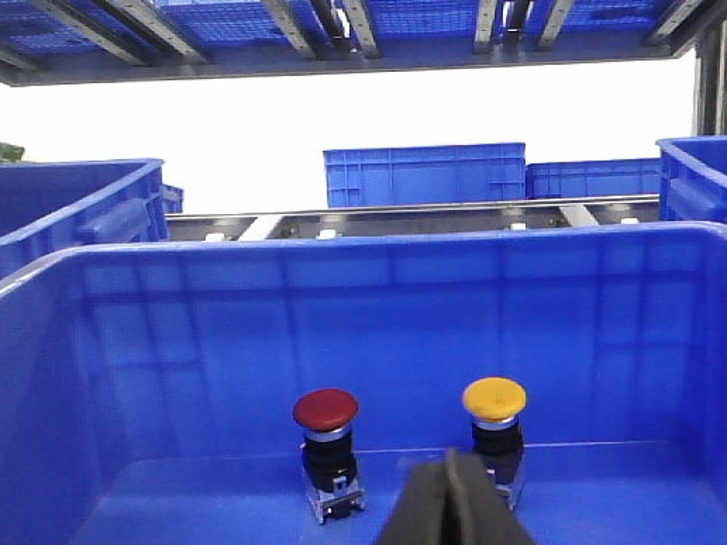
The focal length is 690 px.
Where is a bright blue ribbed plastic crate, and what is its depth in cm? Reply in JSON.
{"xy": [605, 176], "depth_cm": 183.6}
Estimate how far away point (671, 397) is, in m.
0.487
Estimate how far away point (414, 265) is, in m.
0.445
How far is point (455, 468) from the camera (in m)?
0.108
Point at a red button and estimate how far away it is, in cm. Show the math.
Position in the image: (323, 409)
Opposite edges: (293, 410), (357, 410)
Size in the image = 357 - 293 = 64 px
Real size: about 3.8 cm
Depth = focal length * real size / size in the image = 690 * 3.8 / 64 = 41.0 cm
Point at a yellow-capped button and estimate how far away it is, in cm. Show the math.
Position in the image: (492, 400)
Opposite edges: (462, 399), (526, 399)
Size in the image = 526 - 462 = 64 px
Real size: about 3.8 cm
Depth = focal length * real size / size in the image = 690 * 3.8 / 64 = 41.0 cm
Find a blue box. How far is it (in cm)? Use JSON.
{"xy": [706, 421], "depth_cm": 45.6}
